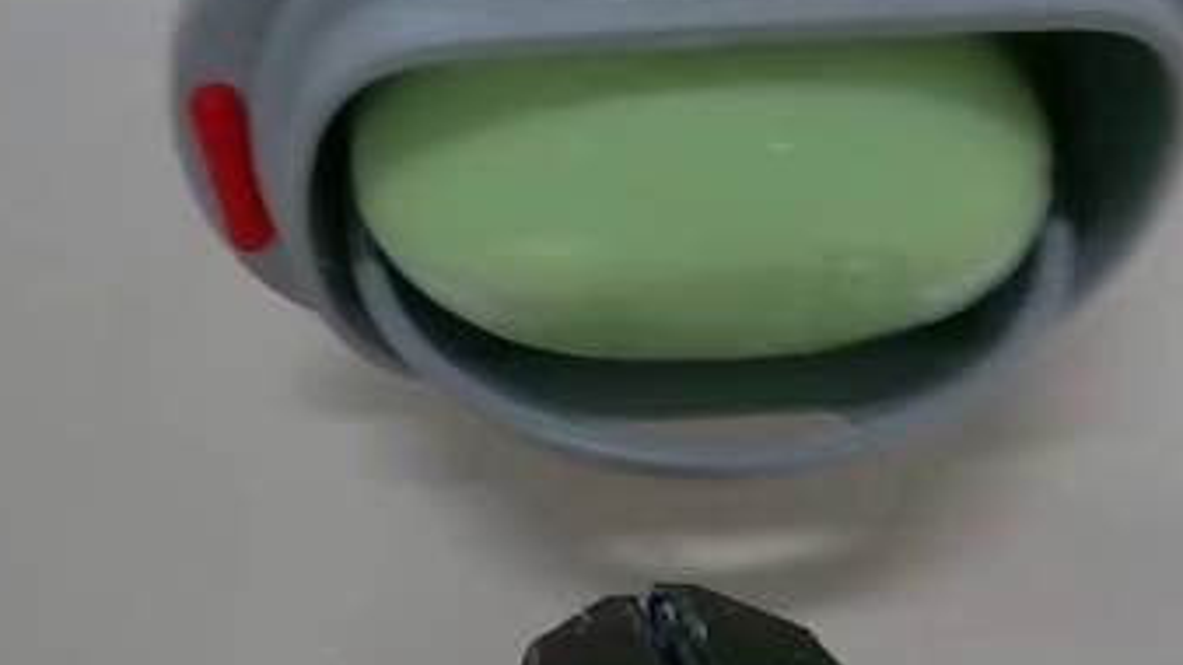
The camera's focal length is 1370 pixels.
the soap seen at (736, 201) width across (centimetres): 2.0
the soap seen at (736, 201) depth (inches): 3.5
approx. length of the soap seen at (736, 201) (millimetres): 47
